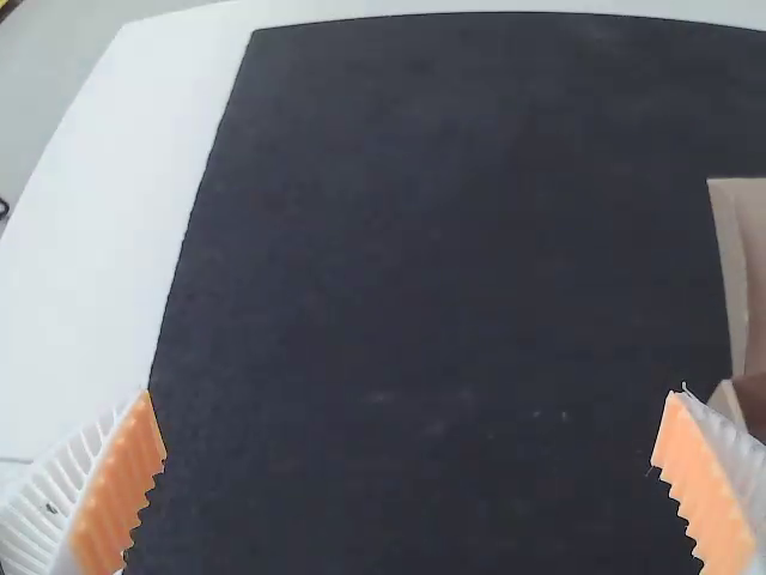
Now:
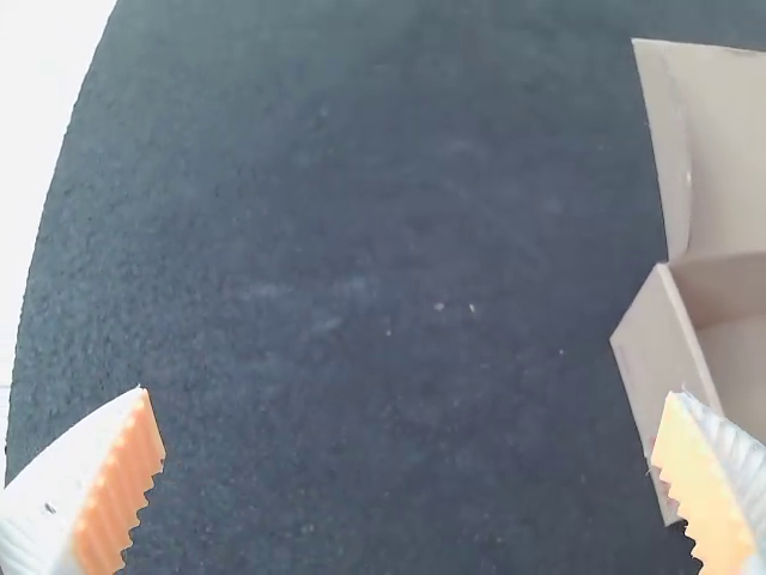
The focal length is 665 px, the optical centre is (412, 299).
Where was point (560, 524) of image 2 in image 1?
out of view
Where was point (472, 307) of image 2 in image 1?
[565, 415]
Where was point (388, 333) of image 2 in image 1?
[489, 437]
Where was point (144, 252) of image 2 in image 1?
[264, 357]
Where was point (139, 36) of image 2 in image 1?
[246, 141]
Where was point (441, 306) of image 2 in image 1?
[535, 414]
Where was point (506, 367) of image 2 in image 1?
[591, 468]
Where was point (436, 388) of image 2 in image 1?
[529, 487]
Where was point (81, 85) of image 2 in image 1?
[192, 187]
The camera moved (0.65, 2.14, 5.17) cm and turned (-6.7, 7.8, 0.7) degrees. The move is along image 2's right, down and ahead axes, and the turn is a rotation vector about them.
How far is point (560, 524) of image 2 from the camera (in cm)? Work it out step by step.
In image 1: out of view, so can't triangulate
Depth by eye ≈ 34.0 cm
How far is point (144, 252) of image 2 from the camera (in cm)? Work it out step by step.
In image 1: (264, 357)
Lens distortion: too large to triangulate
Depth by eye ≈ 41.2 cm
